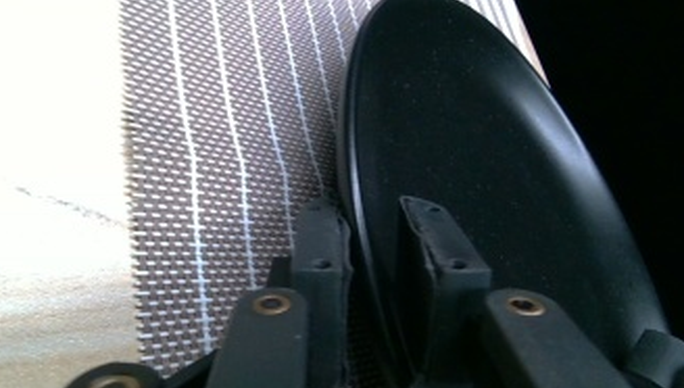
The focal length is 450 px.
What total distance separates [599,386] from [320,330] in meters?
0.041

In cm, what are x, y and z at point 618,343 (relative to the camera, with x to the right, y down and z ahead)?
(12.4, 6.7, 20.2)

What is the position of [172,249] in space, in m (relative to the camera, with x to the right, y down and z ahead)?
(-0.034, 0.011, 0.090)

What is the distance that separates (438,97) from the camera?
0.189 meters

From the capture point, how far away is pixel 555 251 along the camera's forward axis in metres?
0.210

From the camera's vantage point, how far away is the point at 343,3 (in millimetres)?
180

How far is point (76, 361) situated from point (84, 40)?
6.5 centimetres

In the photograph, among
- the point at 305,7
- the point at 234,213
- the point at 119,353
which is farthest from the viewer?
the point at 305,7

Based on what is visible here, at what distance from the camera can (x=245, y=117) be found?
119 millimetres

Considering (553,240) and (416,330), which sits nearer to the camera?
(416,330)

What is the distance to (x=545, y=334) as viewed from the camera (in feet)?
0.203

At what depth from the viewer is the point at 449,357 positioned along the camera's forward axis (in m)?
0.078

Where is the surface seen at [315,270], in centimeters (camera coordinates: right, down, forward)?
(-0.4, 1.3, 7.5)

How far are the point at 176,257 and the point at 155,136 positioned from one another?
0.090 ft

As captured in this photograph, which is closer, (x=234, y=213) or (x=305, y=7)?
(x=234, y=213)

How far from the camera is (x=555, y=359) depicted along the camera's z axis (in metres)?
0.057

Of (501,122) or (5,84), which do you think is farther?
(501,122)

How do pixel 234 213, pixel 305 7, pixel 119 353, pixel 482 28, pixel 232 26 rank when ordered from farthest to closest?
pixel 482 28 → pixel 305 7 → pixel 232 26 → pixel 234 213 → pixel 119 353

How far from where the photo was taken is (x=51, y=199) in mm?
78

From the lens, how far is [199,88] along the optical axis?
0.366 ft

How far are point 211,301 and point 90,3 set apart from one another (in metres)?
0.071

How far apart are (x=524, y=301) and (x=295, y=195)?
2.51 inches
